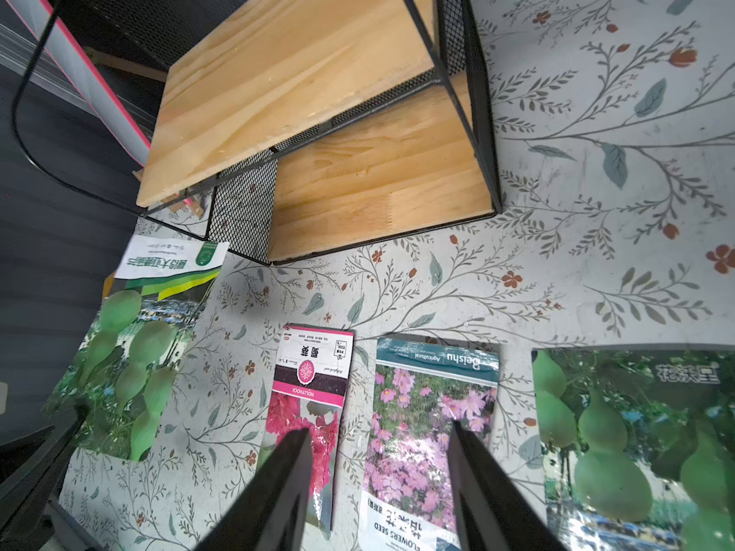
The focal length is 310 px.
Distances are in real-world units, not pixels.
The distance from the spot at column 590, row 469 to the spot at column 541, row 272 is 132 mm.
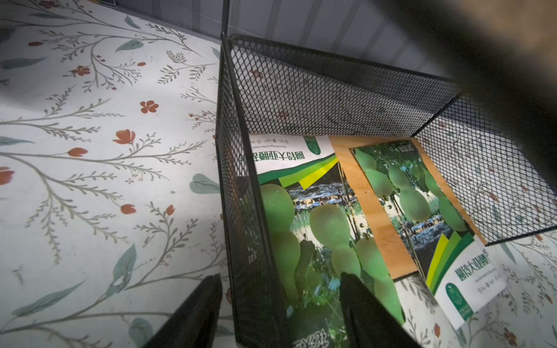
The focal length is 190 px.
The distance from the spot at column 95, row 99 to the spot at column 76, row 169 is 72 mm.
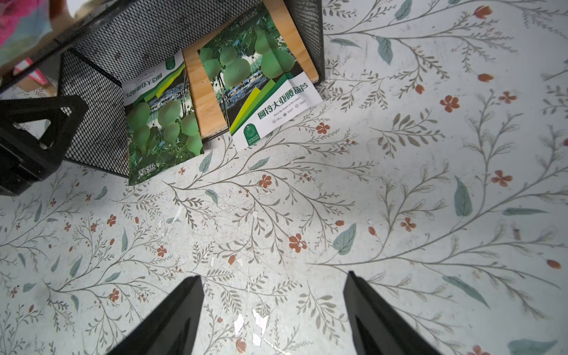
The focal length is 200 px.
The distance from the spot at column 356, row 324 to the spot at column 293, row 135 is 192 mm.
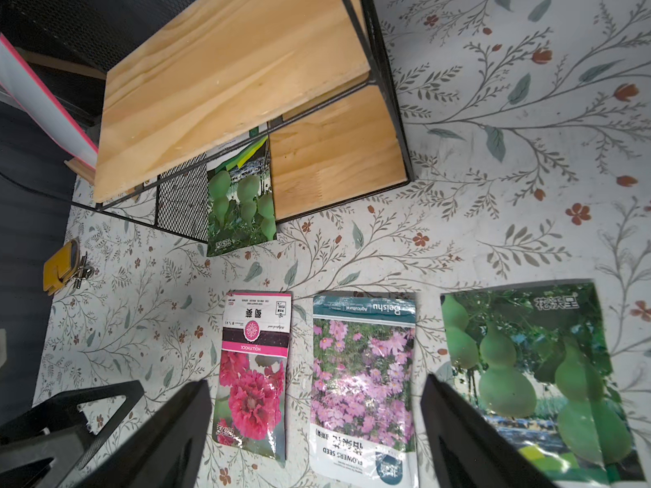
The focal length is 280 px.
The distance from the spot at column 239, row 122 to the spot at column 591, row 25 is 335 mm.
